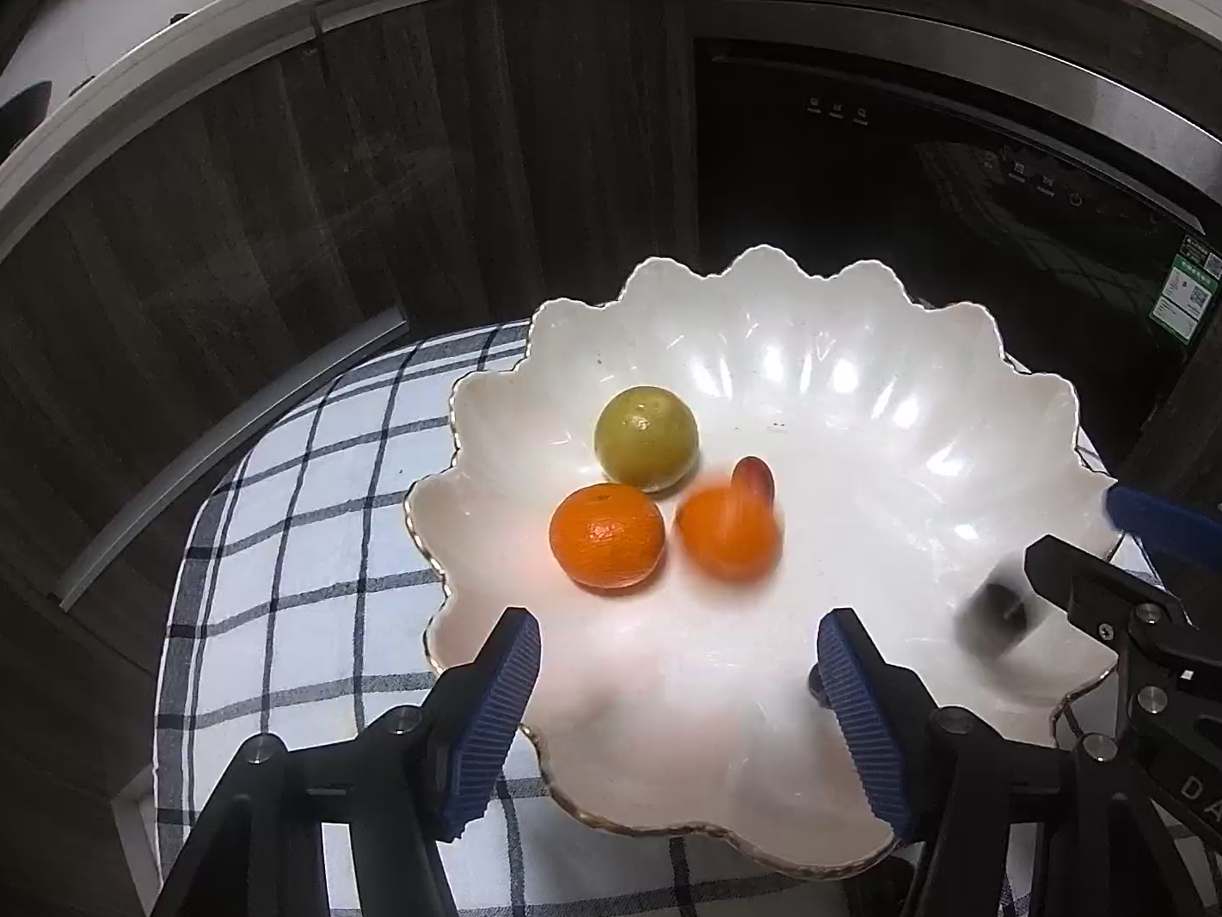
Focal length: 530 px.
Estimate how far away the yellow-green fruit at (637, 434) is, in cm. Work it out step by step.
Physical size ≈ 4.9 cm
Endpoints: (596, 421), (699, 455)
Size in pixels = sqrt((699 - 596)^2 + (455 - 421)^2) = 108 px
Depth = focal length * physical size / size in pixels = 530 * 4.9 / 108 = 24.0 cm
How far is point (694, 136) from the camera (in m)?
0.565
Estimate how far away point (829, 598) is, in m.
0.215
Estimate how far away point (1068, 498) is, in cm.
18.5
